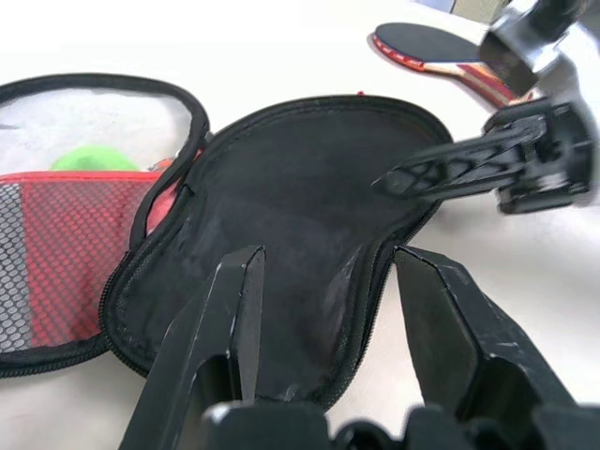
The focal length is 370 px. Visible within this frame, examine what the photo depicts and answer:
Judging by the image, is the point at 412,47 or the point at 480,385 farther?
the point at 412,47

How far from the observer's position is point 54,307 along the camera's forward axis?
0.534 ft

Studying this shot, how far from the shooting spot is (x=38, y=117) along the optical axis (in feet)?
0.906

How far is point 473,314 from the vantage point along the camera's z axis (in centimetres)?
6.9

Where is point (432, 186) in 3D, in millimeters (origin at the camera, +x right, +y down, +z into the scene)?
(65, -21, 181)

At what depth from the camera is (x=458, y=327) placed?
0.068 metres

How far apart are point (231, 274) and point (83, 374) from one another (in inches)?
4.66

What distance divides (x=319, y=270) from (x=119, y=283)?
0.323ft

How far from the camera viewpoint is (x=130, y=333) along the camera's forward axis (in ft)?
0.516

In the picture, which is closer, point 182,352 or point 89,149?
point 182,352

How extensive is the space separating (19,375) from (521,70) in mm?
272

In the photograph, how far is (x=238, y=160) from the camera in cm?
26.6

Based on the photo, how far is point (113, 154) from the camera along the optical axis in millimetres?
252

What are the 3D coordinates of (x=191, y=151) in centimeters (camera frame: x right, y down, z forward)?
(-7.3, -5.2, 25.2)

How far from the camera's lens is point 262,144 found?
27.2 centimetres

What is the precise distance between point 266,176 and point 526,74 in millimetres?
159

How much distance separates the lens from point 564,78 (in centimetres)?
18.5

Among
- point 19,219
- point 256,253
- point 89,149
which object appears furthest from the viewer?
point 89,149

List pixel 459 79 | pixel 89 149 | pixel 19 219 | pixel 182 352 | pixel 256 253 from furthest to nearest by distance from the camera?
pixel 459 79, pixel 89 149, pixel 19 219, pixel 256 253, pixel 182 352

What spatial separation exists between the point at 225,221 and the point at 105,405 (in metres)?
0.108

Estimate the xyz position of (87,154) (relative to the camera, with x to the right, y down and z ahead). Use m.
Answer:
(-0.141, -0.050, 0.247)

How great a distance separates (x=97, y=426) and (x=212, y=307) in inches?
4.44
